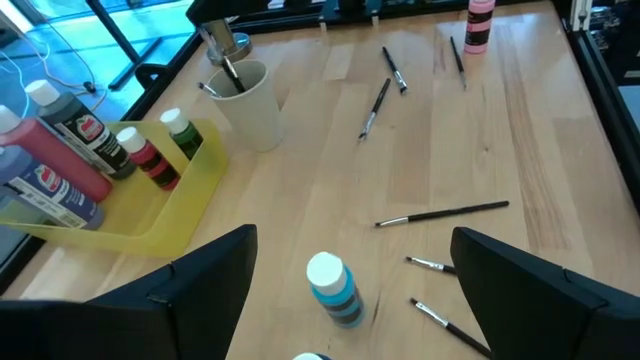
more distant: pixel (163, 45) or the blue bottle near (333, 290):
pixel (163, 45)
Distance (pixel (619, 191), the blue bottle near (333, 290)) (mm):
311
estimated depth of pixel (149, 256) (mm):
404
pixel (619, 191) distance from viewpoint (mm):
322
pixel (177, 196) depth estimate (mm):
371
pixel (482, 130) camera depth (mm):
409
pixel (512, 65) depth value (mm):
472
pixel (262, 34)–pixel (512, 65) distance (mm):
507
